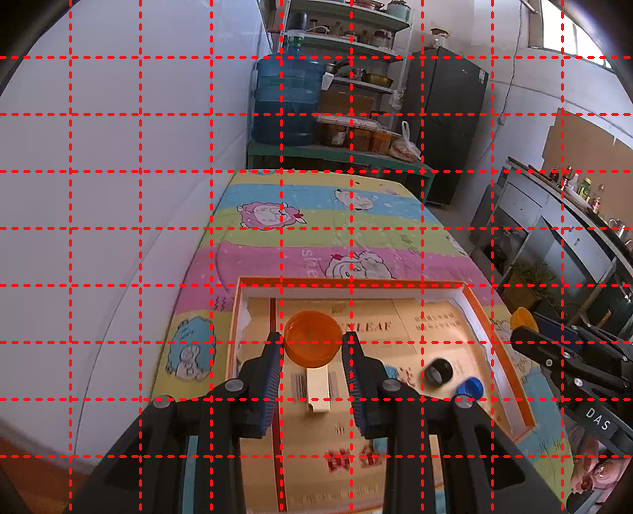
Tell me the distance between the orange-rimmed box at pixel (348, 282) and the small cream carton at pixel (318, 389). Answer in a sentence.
I get 130mm.

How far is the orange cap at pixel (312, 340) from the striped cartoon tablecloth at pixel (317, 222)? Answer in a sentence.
I'd say 328mm.

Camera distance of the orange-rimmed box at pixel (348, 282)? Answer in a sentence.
Its depth is about 274mm.

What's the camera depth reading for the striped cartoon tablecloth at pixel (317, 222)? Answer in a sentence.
It's about 428mm away.

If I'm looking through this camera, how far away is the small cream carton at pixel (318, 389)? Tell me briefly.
Close to 180mm.

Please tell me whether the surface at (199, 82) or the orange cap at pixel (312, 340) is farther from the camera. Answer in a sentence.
The surface at (199, 82) sits farther back.

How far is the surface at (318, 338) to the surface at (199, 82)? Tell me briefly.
Looks like 372mm.

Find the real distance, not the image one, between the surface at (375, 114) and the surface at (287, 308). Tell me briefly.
Just about 2014mm.

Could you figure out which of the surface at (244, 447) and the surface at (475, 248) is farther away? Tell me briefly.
The surface at (475, 248).

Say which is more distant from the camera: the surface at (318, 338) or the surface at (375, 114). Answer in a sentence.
The surface at (375, 114) is farther.

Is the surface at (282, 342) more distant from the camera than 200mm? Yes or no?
no

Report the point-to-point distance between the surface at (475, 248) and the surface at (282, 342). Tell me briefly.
Looks like 1687mm.

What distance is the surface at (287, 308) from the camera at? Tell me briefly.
Depth: 266mm.

